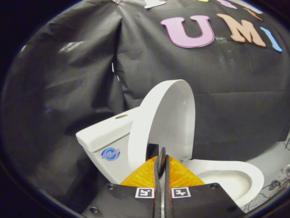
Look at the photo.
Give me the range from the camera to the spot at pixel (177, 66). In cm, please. 51.9 cm
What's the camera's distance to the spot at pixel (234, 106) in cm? 42.9 cm
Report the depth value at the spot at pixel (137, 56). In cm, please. 59.7 cm
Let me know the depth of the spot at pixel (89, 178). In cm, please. 29.7 cm
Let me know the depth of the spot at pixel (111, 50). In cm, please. 55.9 cm
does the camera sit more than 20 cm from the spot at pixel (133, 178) no
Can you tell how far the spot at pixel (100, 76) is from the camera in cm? 48.7 cm
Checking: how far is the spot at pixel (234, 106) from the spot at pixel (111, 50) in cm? 78.6 cm
